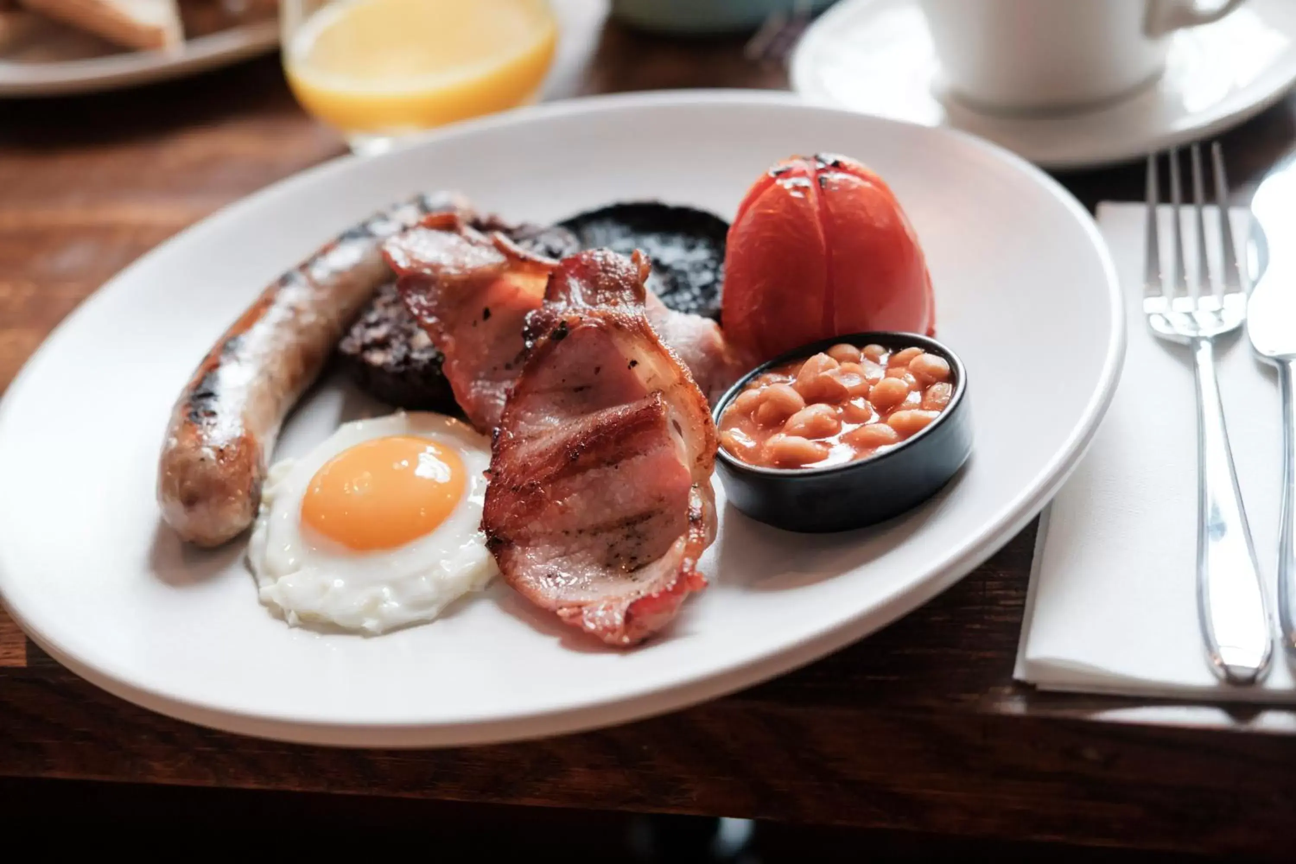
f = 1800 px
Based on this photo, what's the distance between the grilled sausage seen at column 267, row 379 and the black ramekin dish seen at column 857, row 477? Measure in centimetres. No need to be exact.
20 cm
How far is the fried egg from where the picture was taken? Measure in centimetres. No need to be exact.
51 cm
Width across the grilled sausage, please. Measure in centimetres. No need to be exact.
3 cm
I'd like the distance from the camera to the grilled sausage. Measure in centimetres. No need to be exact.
56 cm
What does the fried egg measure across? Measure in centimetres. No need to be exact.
8 cm
